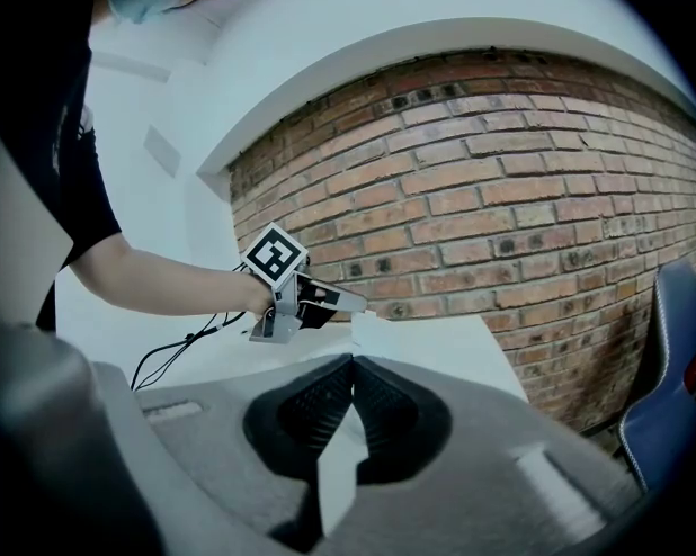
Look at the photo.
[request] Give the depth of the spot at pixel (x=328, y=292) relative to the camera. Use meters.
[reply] 0.239 meters from the camera.
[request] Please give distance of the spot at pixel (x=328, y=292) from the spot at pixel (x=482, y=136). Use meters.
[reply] Close to 0.490 meters.
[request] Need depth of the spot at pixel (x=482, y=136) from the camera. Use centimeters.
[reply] Depth: 26.1 centimeters.
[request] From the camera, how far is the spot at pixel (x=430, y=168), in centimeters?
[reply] Close to 33.1 centimeters.
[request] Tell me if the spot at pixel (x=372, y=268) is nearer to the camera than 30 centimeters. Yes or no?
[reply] No
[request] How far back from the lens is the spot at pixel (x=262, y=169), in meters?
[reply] It's roughly 0.527 meters from the lens.
